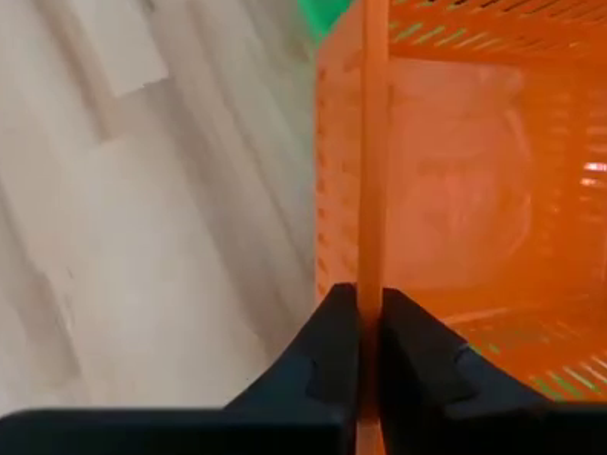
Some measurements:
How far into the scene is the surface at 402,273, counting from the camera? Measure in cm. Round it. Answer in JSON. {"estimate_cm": 20}
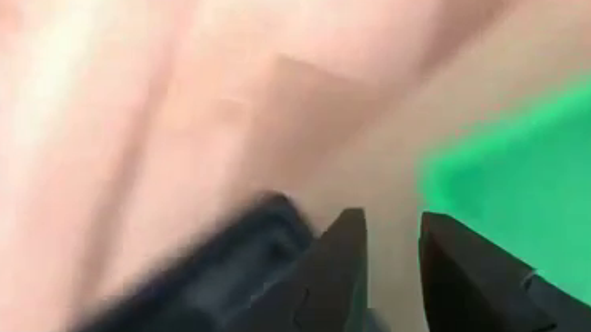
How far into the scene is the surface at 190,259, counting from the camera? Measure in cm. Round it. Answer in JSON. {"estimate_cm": 16}
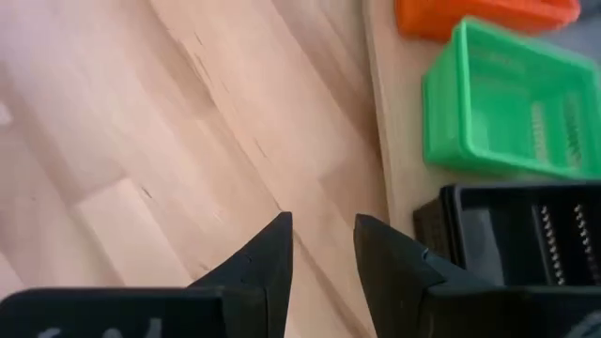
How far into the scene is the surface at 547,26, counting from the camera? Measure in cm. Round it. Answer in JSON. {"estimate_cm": 27}
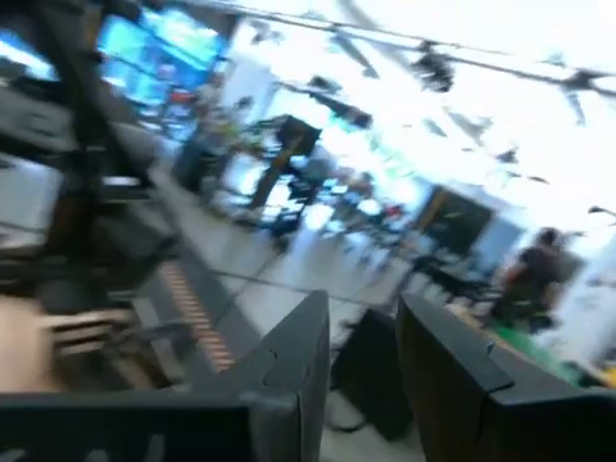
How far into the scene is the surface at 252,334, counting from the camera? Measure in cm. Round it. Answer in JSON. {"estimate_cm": 276}
